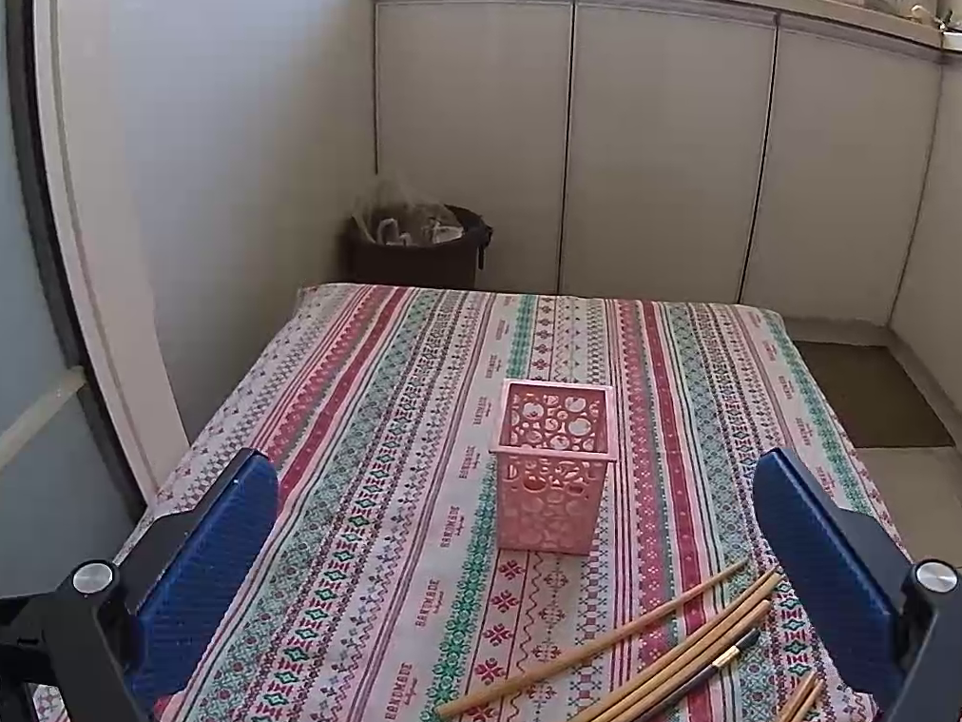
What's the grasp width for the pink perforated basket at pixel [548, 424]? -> 6.6 cm
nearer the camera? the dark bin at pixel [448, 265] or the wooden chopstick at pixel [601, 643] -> the wooden chopstick
